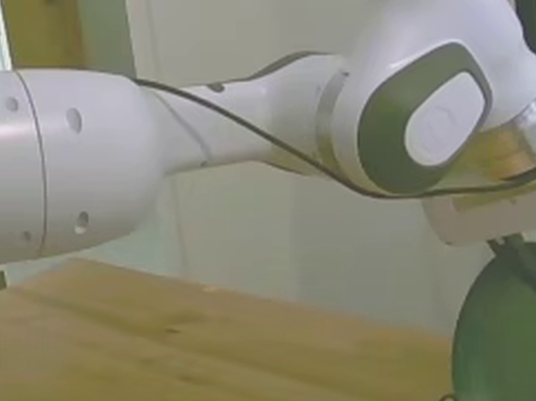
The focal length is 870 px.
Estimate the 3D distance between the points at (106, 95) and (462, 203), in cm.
36.1
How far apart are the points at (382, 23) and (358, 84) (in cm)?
4.7
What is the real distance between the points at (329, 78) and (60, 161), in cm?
23.0
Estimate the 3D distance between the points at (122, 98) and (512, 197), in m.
0.359
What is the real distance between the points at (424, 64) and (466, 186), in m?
0.169
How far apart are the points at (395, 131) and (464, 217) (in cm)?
19.9
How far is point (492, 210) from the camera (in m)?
0.705
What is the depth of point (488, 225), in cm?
71.7
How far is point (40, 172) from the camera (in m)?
0.452
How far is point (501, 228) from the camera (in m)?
0.713
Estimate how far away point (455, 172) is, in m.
0.695
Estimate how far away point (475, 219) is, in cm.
71.7
